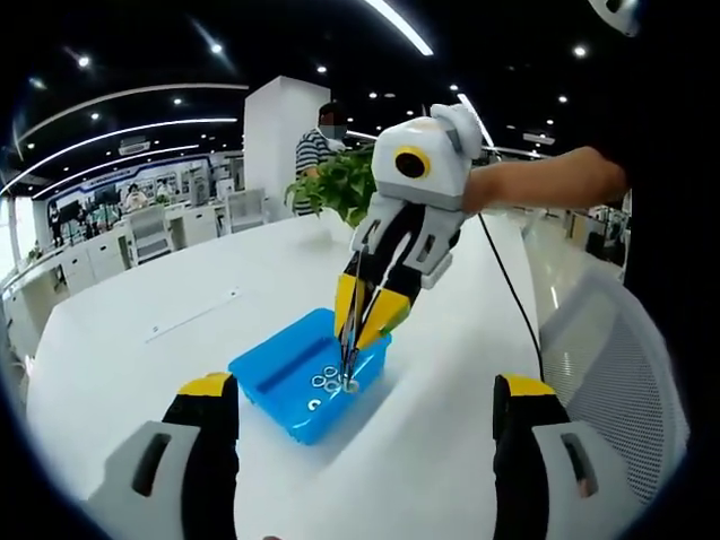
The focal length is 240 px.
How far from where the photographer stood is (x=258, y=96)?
2720 millimetres

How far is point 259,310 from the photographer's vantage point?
42.9cm

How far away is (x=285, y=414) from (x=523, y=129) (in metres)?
6.121

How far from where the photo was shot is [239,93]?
2910 millimetres

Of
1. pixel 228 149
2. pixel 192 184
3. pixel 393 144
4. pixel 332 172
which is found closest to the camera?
pixel 393 144

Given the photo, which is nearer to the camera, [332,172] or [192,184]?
[332,172]

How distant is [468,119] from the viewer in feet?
0.455

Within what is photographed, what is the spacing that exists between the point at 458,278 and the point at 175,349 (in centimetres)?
62.7

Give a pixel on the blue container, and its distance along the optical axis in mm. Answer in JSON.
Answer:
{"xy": [269, 408], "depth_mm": 180}

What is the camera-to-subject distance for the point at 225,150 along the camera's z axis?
4.498 metres

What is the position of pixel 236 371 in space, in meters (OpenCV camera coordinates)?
(-0.141, 0.115, 0.229)

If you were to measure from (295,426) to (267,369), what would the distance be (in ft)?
0.397

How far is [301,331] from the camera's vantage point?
0.315 meters

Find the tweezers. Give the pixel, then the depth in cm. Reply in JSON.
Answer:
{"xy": [350, 333], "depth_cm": 16.5}

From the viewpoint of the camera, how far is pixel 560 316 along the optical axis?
12.42 inches

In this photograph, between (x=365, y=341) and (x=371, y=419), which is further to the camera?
(x=371, y=419)

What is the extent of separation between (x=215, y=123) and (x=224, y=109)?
1.876 ft

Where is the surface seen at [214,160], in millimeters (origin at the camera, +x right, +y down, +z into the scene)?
(-3434, -2557, 4428)

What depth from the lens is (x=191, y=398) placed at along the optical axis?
6.3cm
